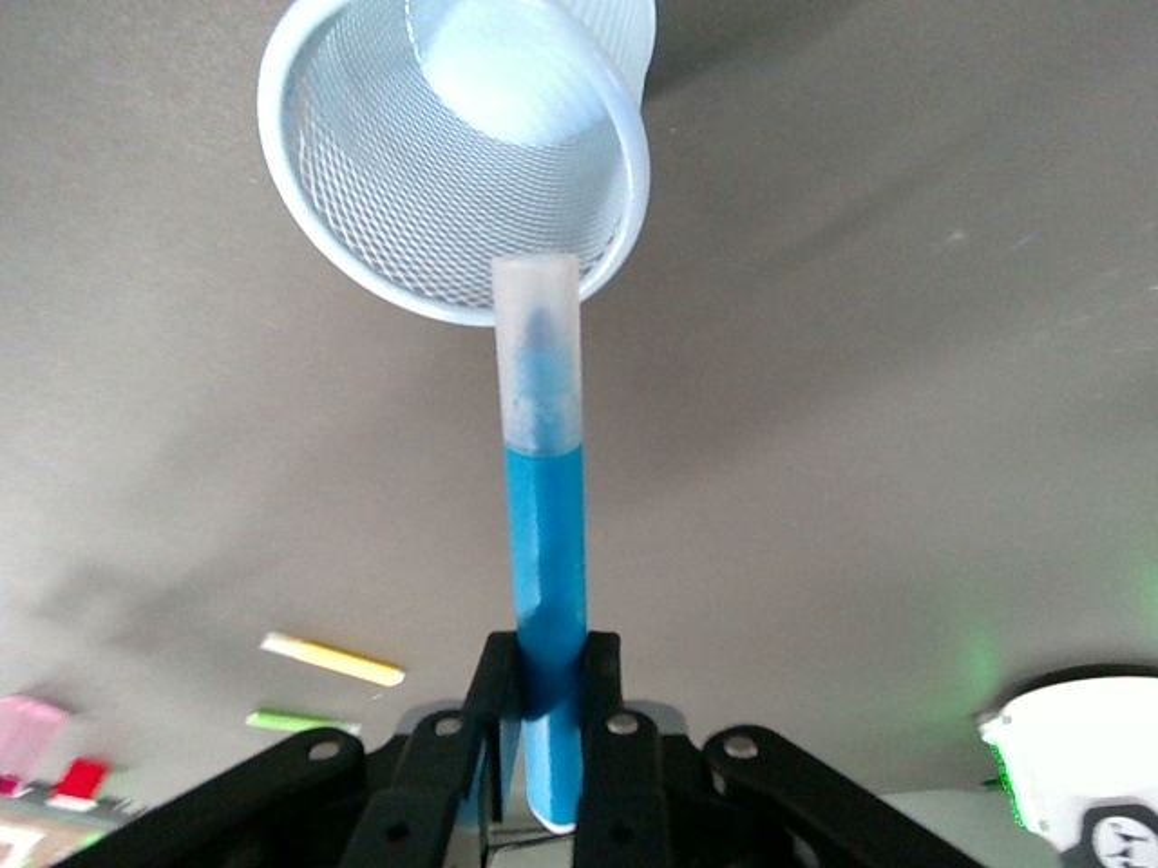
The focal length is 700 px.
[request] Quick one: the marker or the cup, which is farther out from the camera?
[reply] The cup
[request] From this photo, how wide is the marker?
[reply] About 1.5 centimeters
